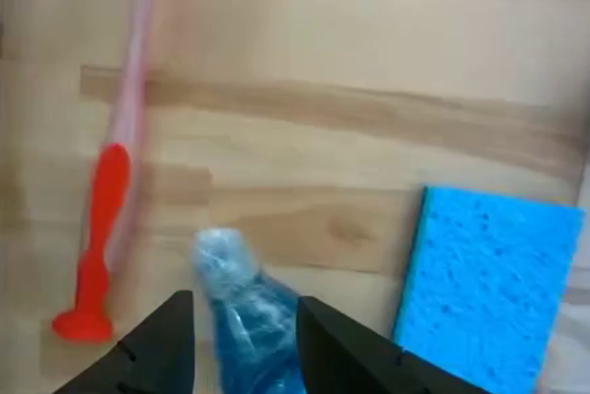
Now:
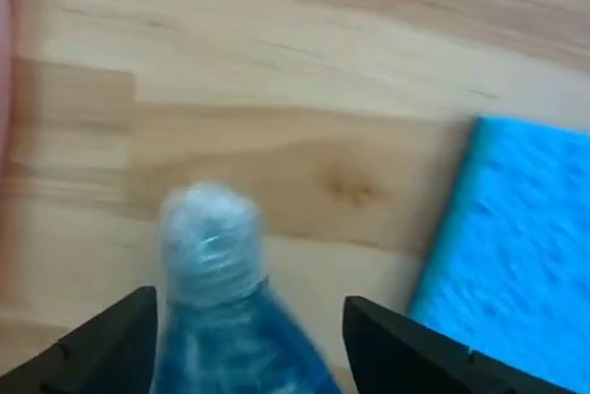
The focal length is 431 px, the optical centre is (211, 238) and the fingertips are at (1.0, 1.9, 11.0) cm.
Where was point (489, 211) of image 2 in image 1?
[435, 244]
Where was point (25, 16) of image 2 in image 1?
[149, 141]
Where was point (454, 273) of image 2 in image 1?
[419, 285]
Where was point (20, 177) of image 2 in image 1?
[142, 234]
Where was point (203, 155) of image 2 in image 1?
[252, 217]
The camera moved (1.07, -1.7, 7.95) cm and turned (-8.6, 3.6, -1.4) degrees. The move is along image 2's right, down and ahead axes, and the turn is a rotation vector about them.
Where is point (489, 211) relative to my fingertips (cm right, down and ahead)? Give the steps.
In image 1: (435, 244)
Lens distortion: small
Without the rotation = (435, 244) rotated by (8.6, -3.6, 1.4) degrees = (404, 185)
Disparity in x = 404 − 489 = -85 px
Pixels from centre = 404 − 211 = 193 px
Depth = (focal length × move right − pixels from centre × move ahead) ÷ disparity = (431 × 1.07 − 193 × 7.95) ÷ (-85) = (461.17 − 1534.35) ÷ (-85) = -1073.18 ÷ (-85) = 12.6 cm
Right of the camera = (x − centre x) × depth ÷ focal length = (489 − 211) × 12.6 ÷ 431 = 8.1 cm
Down from the camera = (y − centre y) × depth ÷ focal length = (211 − 238) × 12.6 ÷ 431 = -0.8 cm
From the fingertips = (right, down, depth) − fingertips = (8.1, -0.8, 12.6) − (1.0, 1.9, 11.0) = (7.1, -2.7, 1.6) cm
Is that point where the fingertips would close? no
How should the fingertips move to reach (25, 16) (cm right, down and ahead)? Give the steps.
In image 1: (149, 141)
Lens distortion: small
Without the rotation = (149, 141) rotated by (8.6, -3.6, 1.4) degrees = (121, 67)
Disparity in x = 121 − 25 = 96 px
Pixels from centre = 121 − 211 = -90 px
Depth = (focal length × move right − pixels from centre × move ahead) ÷ disparity = (431 × 1.07 − (-90) × 7.95) ÷ 96 = (461.17 − (-715.5)) ÷ 96 = 1176.67 ÷ 96 = 12.3 cm
Right of the camera = (x − centre x) × depth ÷ focal length = (25 − 211) × 12.3 ÷ 431 = -5.3 cm
Down from the camera = (y − centre y) × depth ÷ focal length = (16 − 238) × 12.3 ÷ 431 = -6.3 cm
From the fingertips = (right, down, depth) − fingertips = (-5.3, -6.3, 12.3) − (1.0, 1.9, 11.0) = (-6.3, -8.2, 1.3) cm
Is that point where the fingertips would close? no
